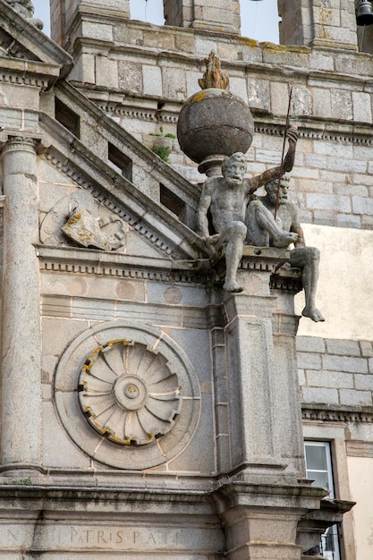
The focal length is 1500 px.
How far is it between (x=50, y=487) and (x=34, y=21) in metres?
4.86

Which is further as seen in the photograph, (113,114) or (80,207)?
(113,114)

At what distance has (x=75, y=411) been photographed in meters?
14.0

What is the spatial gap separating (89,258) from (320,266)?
16.8ft

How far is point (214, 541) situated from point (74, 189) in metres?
3.72

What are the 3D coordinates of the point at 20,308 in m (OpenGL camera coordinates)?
(-1.55, -0.26, -14.05)

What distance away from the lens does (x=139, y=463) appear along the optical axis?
1407 centimetres

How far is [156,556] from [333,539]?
4.50 metres

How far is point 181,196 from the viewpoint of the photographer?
50.6ft

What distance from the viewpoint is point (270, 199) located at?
15648mm

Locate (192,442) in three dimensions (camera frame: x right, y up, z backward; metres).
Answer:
(0.06, -1.55, -14.34)

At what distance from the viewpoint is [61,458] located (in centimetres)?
1380

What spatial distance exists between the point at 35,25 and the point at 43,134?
1.14 metres

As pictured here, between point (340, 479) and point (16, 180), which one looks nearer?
point (16, 180)

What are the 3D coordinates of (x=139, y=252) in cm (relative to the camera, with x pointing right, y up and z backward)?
(-47, 27, -1483)

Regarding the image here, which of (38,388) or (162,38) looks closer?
(38,388)

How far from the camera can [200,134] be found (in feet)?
51.5

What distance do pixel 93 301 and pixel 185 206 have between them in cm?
158

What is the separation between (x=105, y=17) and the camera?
19031 mm

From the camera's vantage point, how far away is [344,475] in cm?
1803

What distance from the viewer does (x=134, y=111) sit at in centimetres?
1877
